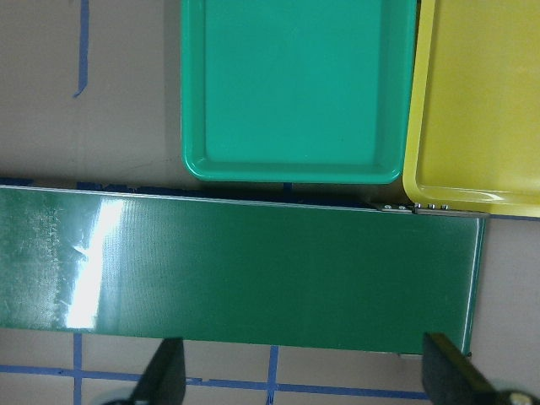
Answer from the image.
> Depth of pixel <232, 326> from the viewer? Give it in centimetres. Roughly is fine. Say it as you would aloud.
Forty-two centimetres.
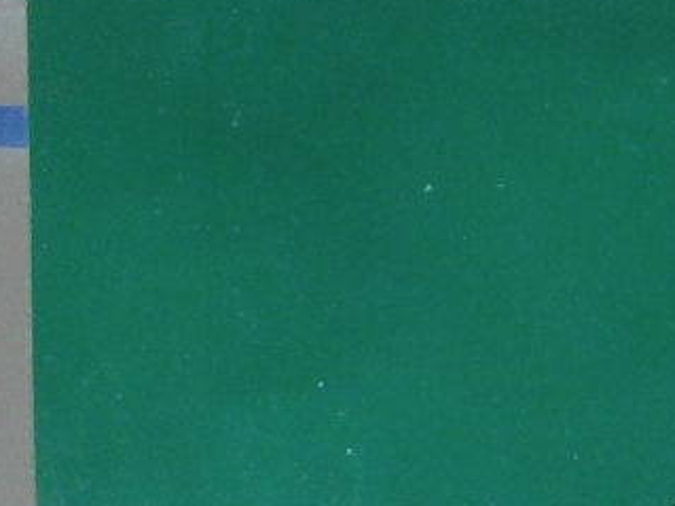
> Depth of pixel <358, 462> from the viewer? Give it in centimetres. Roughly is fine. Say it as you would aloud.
Eighteen centimetres.
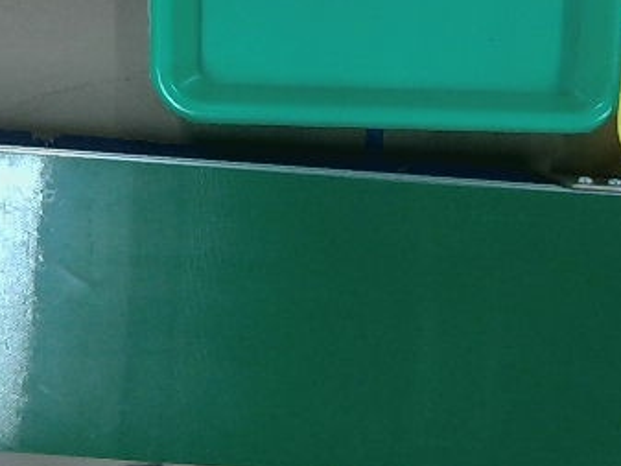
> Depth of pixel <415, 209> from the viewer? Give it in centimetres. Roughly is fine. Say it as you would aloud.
Forty-one centimetres.
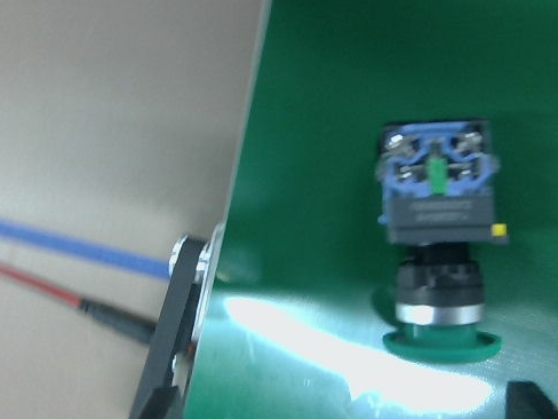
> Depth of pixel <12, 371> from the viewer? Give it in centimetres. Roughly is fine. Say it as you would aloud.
Thirty centimetres.
